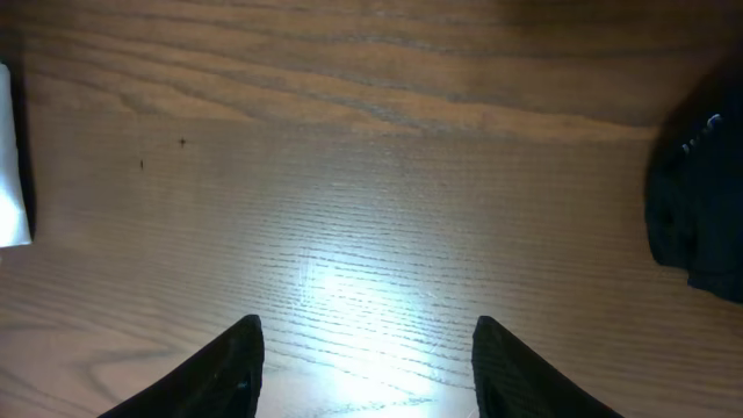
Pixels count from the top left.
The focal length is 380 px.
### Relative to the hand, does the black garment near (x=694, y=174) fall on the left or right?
Right

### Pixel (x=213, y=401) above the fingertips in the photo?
No

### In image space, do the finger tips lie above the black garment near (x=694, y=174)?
No

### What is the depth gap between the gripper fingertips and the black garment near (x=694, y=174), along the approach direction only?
~93 millimetres

